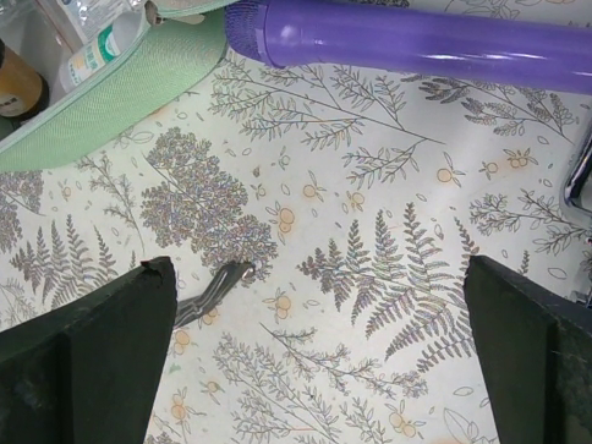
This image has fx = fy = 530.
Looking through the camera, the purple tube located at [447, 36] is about 0.264m away.
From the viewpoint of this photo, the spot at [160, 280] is 0.138m away.
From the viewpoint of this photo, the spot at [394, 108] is 0.317m away.
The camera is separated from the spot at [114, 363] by 0.108m.
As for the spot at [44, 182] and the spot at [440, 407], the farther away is the spot at [44, 182].
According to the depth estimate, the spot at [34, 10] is 0.411m from the camera.
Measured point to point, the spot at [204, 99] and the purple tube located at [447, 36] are 0.181m apart.
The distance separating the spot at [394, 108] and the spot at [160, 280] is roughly 0.219m.
